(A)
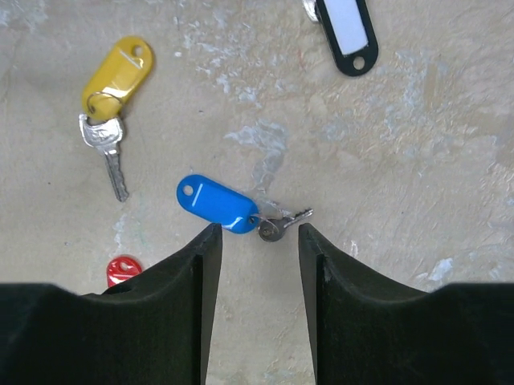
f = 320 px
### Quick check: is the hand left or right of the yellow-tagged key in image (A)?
right

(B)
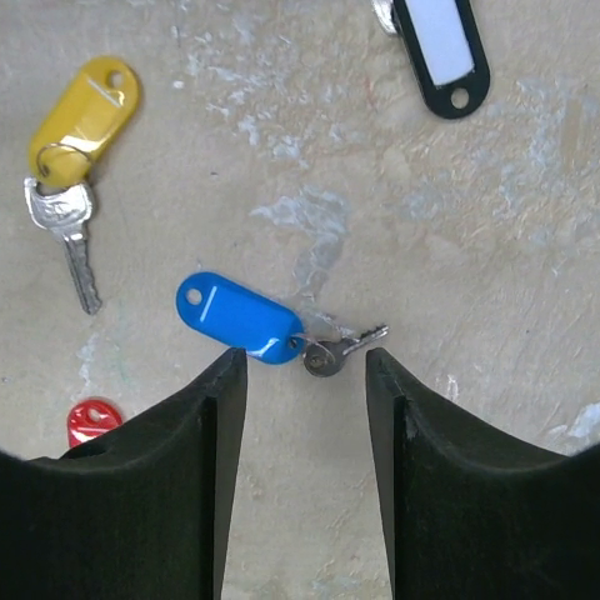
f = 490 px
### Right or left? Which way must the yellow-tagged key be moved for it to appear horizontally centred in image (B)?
right

